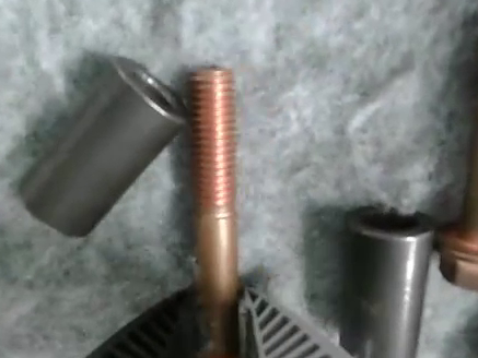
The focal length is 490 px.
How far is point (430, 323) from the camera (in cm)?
11.9
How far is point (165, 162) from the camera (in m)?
0.106
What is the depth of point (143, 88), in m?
0.090
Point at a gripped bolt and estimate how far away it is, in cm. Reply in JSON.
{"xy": [211, 186], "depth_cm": 10.0}
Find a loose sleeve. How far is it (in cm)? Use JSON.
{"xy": [98, 147], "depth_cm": 9.2}
